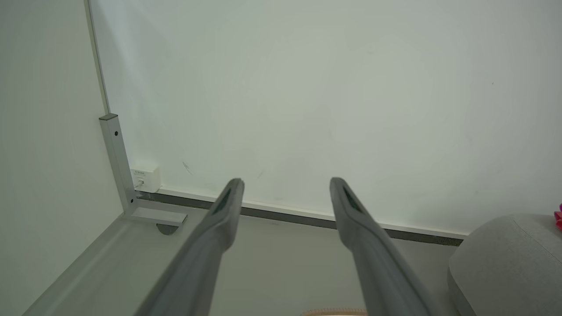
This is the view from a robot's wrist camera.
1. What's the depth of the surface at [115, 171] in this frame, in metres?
Depth: 0.59m.
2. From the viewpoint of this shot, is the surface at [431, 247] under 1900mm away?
yes
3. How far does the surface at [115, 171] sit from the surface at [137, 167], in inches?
Looks like 6in.
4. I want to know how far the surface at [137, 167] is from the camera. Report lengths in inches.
It's 29in away.
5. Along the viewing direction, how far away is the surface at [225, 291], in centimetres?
It's 58cm away.
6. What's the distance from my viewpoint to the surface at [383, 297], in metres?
The camera is 0.05m from the surface at [383, 297].
